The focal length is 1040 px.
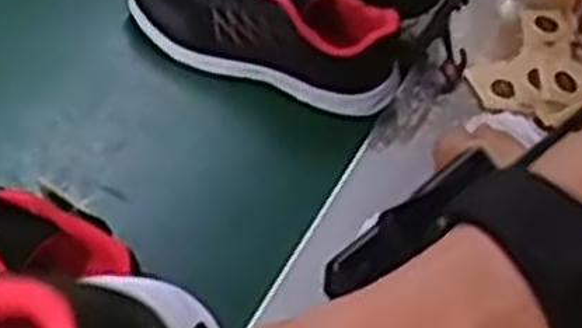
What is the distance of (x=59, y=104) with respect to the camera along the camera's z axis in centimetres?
95.7

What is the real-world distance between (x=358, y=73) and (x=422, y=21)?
7.3cm

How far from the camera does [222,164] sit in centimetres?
104.1

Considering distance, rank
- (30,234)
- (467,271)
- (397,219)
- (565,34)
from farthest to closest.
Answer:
(565,34) > (30,234) > (397,219) > (467,271)

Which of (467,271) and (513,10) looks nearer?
(467,271)

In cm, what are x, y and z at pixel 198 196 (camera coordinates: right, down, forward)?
(-9.6, 3.4, 107.3)

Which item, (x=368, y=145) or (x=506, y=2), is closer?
(x=368, y=145)

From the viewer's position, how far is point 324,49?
0.90m

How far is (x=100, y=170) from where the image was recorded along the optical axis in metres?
0.87

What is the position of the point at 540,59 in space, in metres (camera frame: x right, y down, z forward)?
(0.228, -0.096, 0.974)

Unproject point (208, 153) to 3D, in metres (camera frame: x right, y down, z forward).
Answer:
(-0.083, -0.011, 1.037)

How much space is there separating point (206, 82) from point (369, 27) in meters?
0.16

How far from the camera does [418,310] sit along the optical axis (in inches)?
10.96

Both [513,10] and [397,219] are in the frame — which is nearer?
[397,219]

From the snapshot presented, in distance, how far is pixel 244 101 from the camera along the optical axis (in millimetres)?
981

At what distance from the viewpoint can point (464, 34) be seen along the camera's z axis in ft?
3.64

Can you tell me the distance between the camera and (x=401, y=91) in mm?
963

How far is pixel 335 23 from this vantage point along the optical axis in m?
0.95

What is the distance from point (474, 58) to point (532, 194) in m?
0.81

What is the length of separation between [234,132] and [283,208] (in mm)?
107

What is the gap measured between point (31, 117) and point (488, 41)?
468 mm

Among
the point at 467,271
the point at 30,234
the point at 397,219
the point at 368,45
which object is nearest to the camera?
the point at 467,271

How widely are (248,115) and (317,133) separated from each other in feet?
0.23
